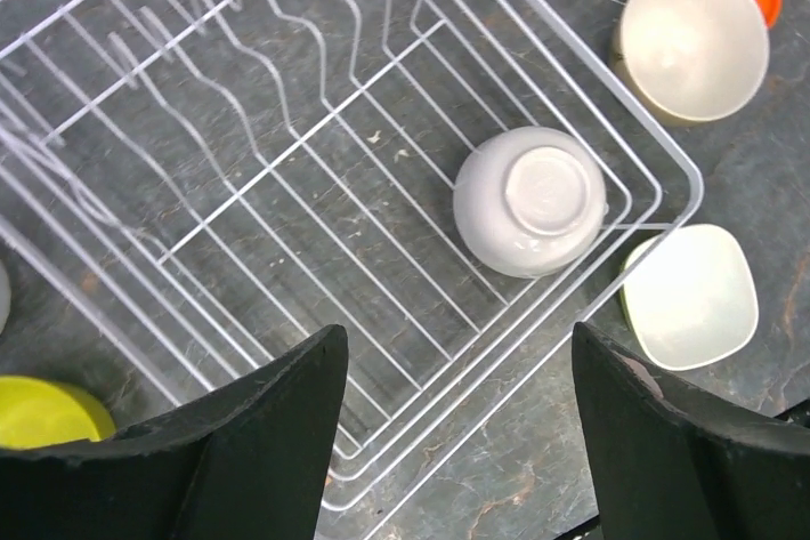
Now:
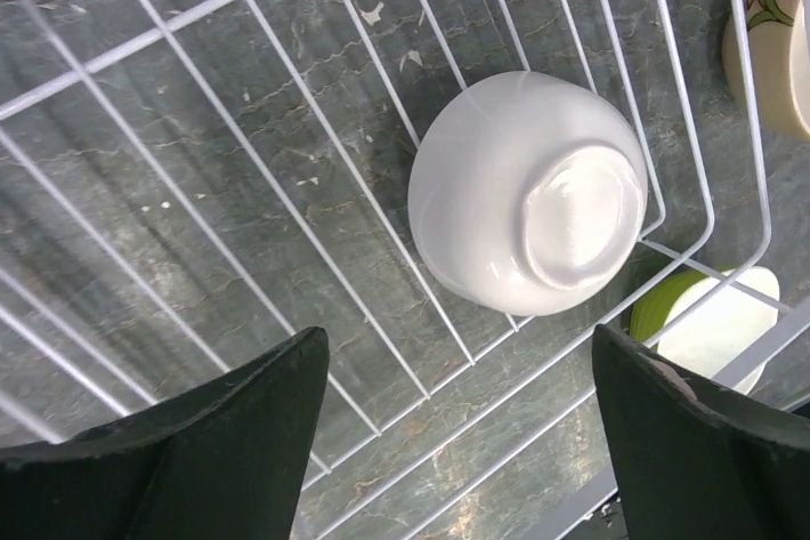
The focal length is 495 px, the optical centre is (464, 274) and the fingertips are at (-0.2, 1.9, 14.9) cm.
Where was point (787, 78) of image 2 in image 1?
[640, 89]
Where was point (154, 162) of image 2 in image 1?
[276, 238]
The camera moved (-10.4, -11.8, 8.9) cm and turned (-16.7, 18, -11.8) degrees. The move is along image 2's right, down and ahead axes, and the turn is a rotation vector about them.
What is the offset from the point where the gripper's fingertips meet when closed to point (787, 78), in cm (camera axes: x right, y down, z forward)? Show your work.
In image 1: (640, 89)
Lens distortion: small
With the camera's turn undone = (640, 89) rotated by (16.7, -18, 11.8) degrees = (543, -48)
Shift in x = 543 - 787 = -244 px
Pixels from centre = 543 - 464 = 79 px
Depth = (focal length * move right - pixels from centre * move ahead) / shift = (495 * (-10.4) - 79 * 8.9) / (-244) = (-5148 - 703.1) / (-244) = -5851.1 / (-244) = 24.0 cm
Right of the camera ~ 15.9 cm
Down from the camera ~ -9.6 cm
From the fingertips = (right, down, depth) - fingertips = (15.9, -9.6, 24.0) - (-0.2, 1.9, 14.9) = (16.1, -11.5, 9.1) cm
Is that point where the fingertips would close? no
